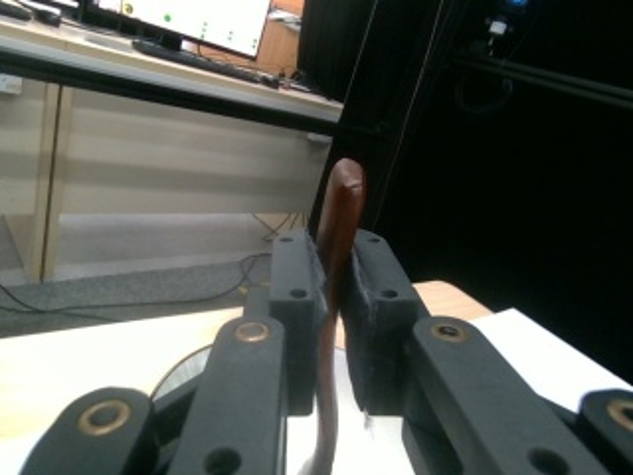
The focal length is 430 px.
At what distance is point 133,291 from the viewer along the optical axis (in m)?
1.419

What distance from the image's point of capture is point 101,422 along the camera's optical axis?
54 millimetres

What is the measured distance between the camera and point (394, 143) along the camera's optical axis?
140.0cm

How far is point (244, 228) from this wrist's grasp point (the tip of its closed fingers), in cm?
195.1

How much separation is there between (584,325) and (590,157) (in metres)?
0.433

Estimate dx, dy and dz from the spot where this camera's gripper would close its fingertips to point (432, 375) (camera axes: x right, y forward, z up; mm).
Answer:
(16, -48, -13)

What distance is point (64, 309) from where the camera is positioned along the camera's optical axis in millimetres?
1220

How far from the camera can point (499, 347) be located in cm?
47.5

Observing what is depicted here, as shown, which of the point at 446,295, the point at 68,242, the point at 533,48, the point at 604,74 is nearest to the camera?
the point at 446,295

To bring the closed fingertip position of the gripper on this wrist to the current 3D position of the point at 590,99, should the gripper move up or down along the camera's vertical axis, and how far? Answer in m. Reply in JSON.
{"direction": "up", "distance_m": 0.347}

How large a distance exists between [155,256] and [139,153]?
0.475 m

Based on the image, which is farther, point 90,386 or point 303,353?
point 90,386

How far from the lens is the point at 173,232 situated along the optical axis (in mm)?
1767

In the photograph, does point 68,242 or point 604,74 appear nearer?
point 604,74

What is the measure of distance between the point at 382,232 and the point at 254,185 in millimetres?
523

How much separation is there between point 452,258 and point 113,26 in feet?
4.527

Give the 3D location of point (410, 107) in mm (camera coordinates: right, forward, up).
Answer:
(290, 1359, 403)

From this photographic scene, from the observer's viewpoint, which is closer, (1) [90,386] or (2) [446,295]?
(1) [90,386]

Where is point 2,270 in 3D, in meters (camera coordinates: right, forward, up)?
(-0.978, 1.263, -0.102)

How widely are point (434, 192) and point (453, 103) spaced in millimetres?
297

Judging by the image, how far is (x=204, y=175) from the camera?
149.1 cm

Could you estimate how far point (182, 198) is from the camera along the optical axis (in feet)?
4.868

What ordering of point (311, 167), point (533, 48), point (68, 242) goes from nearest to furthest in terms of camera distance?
point (533, 48)
point (68, 242)
point (311, 167)

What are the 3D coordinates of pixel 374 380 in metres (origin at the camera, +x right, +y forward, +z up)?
(0.011, 0.083, -0.027)

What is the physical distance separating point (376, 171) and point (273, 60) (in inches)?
41.36

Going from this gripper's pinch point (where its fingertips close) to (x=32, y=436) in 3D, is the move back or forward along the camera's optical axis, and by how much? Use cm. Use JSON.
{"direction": "forward", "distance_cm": 9.5}

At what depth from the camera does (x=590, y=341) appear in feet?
3.770
